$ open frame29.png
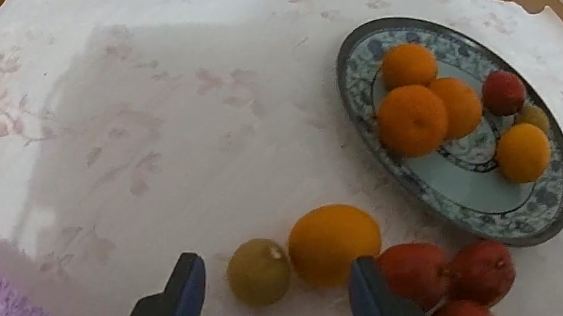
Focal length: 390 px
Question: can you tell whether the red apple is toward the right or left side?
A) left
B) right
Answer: B

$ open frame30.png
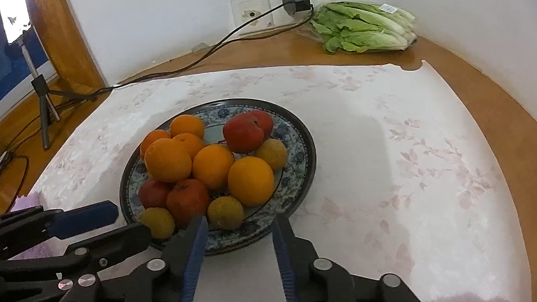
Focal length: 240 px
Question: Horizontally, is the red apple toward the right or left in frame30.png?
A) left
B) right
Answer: A

